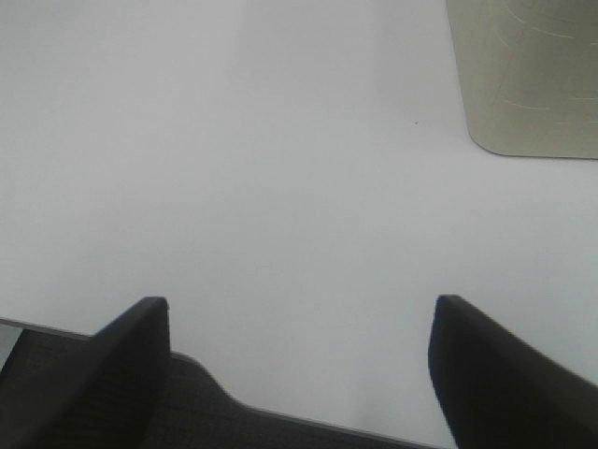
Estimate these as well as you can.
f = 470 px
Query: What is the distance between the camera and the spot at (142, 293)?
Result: 35.7cm
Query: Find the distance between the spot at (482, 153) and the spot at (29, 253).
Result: 39.4cm
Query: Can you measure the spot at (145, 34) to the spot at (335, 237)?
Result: 33.2cm
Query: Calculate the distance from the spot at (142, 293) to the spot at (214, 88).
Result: 22.5cm
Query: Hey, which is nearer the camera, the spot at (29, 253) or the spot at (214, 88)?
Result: the spot at (29, 253)
